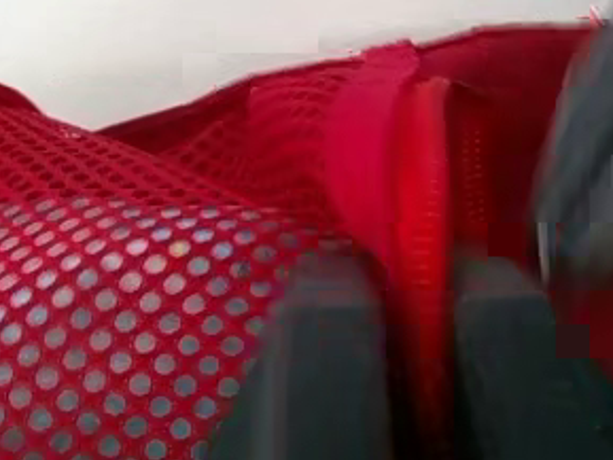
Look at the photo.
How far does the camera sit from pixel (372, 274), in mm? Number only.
81

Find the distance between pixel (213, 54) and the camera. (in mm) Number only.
213

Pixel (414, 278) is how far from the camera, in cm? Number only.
7.9

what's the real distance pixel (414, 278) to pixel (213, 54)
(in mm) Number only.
146

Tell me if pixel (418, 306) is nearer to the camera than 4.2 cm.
no

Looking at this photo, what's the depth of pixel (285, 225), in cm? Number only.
11.3

